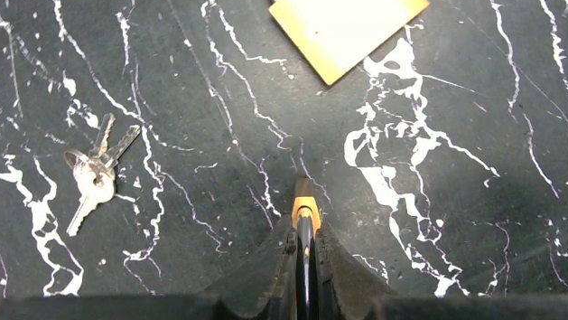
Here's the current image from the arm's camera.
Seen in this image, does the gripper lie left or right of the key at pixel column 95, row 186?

right

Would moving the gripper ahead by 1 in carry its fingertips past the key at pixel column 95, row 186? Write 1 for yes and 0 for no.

0

